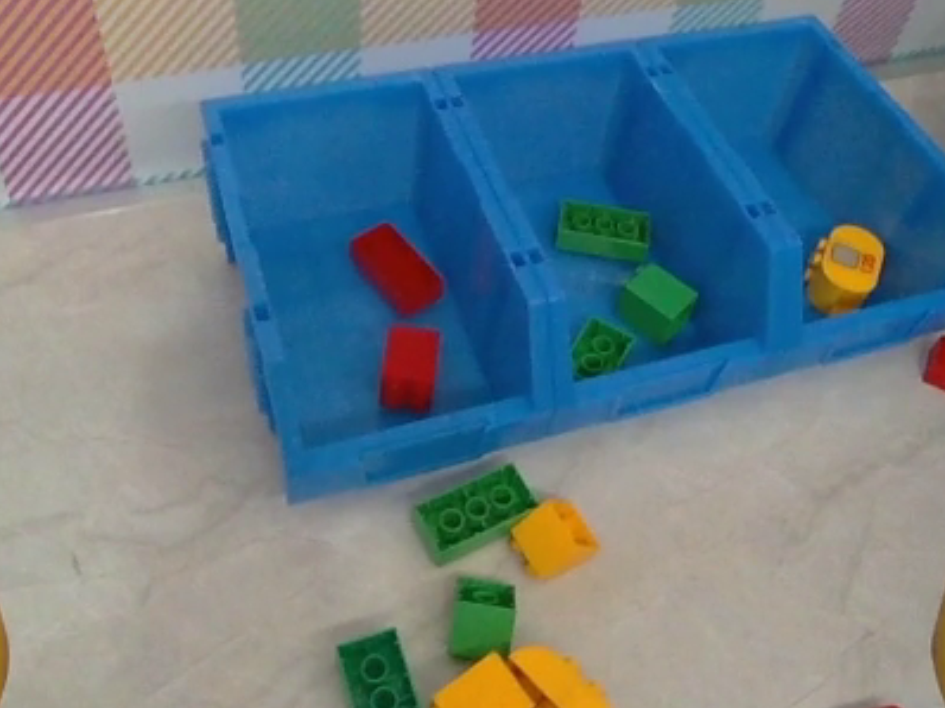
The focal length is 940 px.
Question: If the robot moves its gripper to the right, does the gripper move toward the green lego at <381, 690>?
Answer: no

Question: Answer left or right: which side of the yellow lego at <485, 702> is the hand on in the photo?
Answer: left

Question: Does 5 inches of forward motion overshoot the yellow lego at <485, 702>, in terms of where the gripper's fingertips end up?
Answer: no

